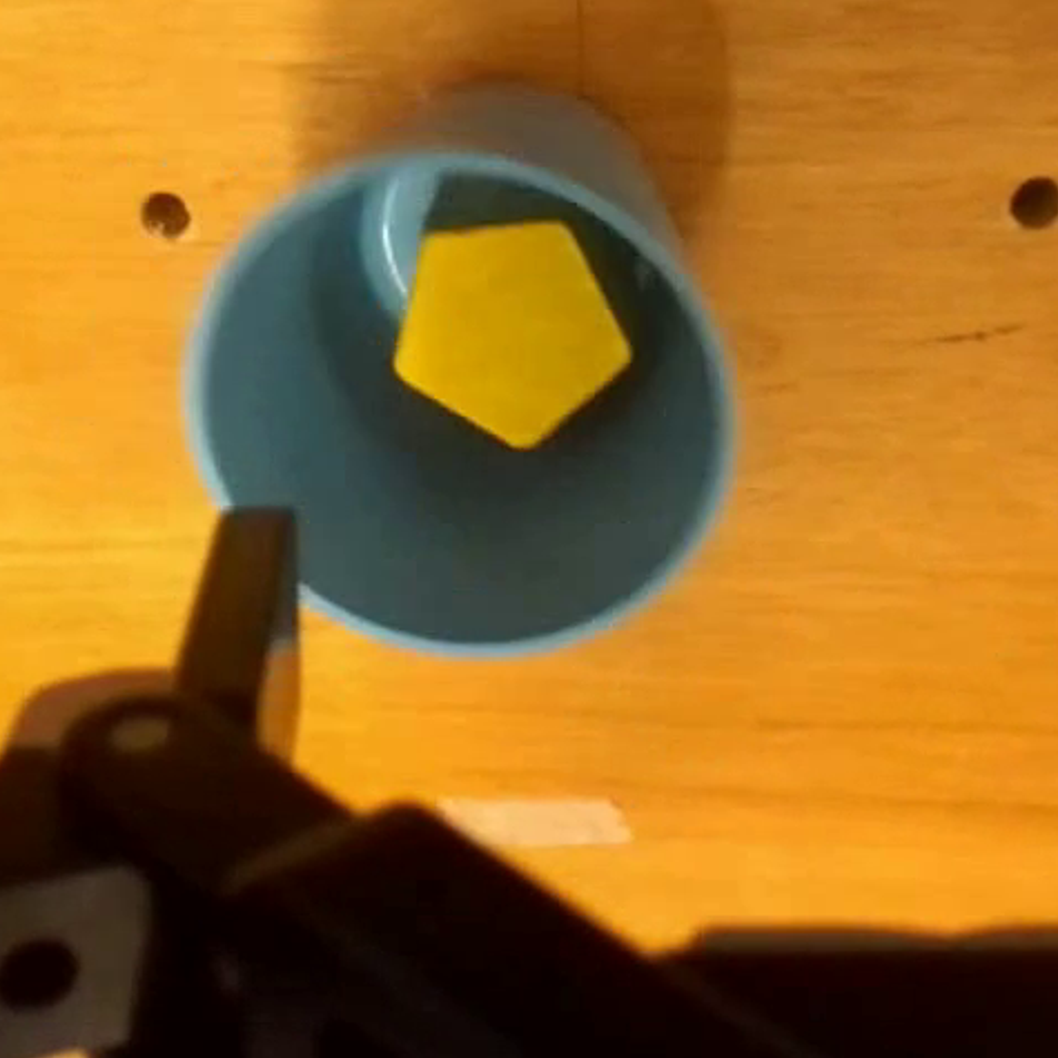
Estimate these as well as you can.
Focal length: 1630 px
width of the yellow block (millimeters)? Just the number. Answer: 37
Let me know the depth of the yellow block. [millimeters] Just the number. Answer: 266
